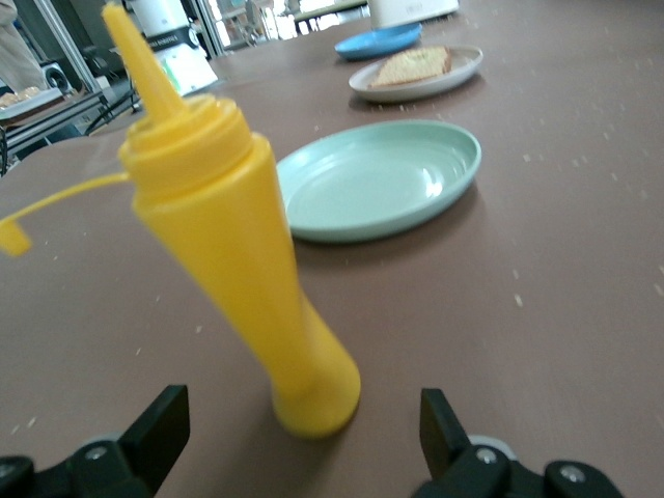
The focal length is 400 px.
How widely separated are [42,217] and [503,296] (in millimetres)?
587

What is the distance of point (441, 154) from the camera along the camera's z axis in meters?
0.38

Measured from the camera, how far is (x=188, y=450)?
199 millimetres

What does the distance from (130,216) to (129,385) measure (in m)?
0.28

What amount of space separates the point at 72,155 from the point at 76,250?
0.48 metres

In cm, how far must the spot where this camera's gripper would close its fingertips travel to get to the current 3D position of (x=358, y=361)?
5.9

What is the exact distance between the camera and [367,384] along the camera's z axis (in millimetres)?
205

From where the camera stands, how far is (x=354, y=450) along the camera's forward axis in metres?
0.18

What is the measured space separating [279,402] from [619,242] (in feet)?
0.72

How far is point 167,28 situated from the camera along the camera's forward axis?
981 millimetres

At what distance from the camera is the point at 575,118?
39.1cm

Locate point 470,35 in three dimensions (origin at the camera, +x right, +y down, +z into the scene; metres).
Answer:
(0.273, -0.431, 0.798)

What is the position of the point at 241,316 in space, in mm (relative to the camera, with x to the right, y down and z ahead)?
(-33, 23, 142)

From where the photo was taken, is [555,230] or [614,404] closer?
[614,404]

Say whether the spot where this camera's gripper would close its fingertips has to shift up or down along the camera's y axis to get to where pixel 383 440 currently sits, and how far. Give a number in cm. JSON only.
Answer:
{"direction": "down", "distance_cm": 2.5}

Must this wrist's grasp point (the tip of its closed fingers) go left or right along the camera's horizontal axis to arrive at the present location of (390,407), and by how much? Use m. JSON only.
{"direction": "right", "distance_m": 0.038}

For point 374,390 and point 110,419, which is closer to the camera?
point 374,390

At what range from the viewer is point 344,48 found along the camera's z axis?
0.91m

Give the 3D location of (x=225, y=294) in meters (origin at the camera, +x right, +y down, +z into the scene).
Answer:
(-0.037, 0.015, 0.135)

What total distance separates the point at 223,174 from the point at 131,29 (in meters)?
0.04

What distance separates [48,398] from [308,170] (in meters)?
0.29

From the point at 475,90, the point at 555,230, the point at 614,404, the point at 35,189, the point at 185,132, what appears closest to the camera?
the point at 185,132

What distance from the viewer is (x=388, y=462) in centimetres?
17.1

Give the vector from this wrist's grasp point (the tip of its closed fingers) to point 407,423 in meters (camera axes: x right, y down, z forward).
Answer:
(0.044, 0.019, 0.019)

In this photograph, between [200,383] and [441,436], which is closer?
[441,436]

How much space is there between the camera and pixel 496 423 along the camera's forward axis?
0.567 feet

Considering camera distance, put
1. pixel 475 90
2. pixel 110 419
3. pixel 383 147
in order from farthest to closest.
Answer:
pixel 475 90
pixel 383 147
pixel 110 419
